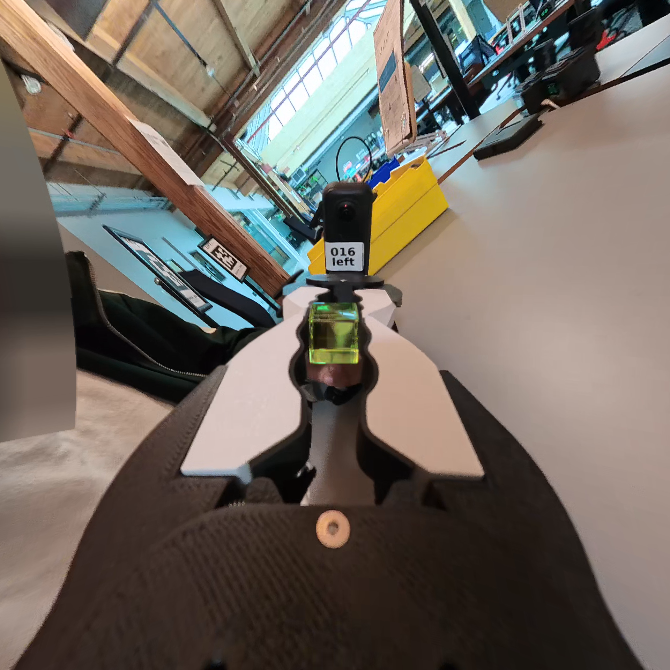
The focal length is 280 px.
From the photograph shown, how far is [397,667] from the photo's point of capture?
0.121 feet

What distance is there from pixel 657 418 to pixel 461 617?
0.500ft

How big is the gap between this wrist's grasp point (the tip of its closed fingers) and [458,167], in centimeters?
72.1

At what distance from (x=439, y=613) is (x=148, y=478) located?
0.061 meters

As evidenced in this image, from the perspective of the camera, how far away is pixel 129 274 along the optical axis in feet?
11.648

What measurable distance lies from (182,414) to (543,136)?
0.622 m

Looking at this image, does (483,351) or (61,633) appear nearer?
(61,633)

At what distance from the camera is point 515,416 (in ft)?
0.560

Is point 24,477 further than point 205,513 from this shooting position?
Yes

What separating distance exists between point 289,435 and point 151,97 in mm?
5466

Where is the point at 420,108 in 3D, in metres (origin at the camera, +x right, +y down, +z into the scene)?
(1.120, -2.970, 3.690)

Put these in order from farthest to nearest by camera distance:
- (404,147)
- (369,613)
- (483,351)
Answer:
(404,147) > (483,351) > (369,613)

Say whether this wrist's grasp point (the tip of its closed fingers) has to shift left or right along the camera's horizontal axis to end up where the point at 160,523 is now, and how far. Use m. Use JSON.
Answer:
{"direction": "left", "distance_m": 0.033}

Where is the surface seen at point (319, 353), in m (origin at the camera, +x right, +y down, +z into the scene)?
(-0.008, 0.009, 0.137)

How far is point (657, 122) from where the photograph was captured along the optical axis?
27.3 centimetres

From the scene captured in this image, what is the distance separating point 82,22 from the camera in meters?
1.541

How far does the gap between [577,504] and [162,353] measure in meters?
0.385

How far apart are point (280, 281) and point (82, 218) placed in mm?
3426

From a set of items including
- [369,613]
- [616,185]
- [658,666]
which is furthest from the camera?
[616,185]

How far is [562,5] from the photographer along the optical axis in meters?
1.520

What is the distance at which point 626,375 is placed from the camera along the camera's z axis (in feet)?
0.480

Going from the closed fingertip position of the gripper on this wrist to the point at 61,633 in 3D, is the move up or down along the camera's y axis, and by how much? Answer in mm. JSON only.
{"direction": "down", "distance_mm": 51}

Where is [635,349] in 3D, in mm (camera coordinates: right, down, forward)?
(162, 8, 152)

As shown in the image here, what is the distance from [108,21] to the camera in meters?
2.678

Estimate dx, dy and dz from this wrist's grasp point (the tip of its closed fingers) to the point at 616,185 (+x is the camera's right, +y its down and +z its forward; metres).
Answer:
(0.251, -0.126, 0.105)

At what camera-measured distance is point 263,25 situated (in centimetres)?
431.2
